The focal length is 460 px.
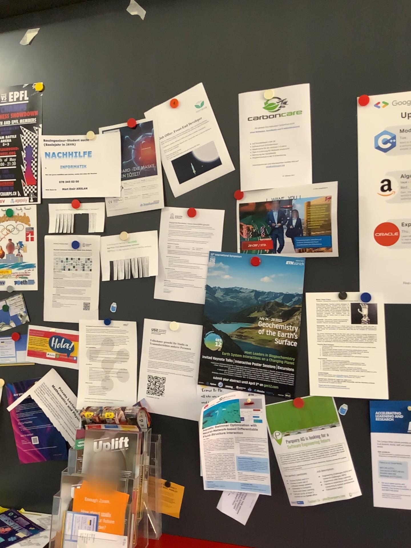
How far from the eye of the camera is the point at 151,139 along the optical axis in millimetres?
1471

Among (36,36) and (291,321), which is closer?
(291,321)

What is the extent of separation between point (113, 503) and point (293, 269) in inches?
33.1

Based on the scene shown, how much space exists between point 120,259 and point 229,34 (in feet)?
2.56

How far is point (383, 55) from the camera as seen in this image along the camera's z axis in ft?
4.19

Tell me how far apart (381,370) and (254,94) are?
2.89ft

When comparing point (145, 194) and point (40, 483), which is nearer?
point (145, 194)

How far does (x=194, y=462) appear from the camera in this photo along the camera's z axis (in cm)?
142

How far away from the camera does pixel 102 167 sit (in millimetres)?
1521

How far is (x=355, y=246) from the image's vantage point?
1.29 meters

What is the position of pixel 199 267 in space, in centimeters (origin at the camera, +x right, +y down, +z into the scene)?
(-2, 0, 142)

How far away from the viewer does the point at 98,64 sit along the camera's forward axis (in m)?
1.53

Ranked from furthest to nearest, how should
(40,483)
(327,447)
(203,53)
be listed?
(40,483) → (203,53) → (327,447)

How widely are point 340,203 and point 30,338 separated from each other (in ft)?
3.70

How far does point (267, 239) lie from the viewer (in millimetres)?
1354

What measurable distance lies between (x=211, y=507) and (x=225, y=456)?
17 centimetres

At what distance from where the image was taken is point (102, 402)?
4.96ft

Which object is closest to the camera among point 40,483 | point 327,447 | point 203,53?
point 327,447

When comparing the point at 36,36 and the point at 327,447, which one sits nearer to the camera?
the point at 327,447

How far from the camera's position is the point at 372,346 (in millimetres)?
1270

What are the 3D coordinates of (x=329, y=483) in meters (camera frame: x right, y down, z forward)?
(0.35, 0.61, 1.29)

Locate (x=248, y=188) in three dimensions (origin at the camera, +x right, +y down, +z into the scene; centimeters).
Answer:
(13, -24, 138)

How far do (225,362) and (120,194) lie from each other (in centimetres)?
64
